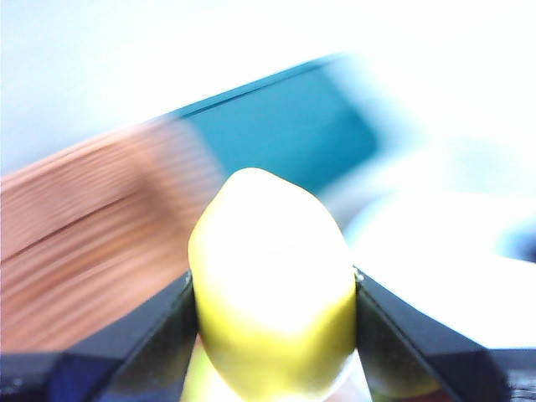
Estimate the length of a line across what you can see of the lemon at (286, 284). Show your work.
True size ≈ 4.8 cm
Edge pixels: (193, 284), (355, 284)
Apparent size = 355 - 193 = 162 px
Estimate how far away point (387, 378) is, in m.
0.104
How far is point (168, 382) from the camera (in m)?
0.107
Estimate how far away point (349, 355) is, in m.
0.114
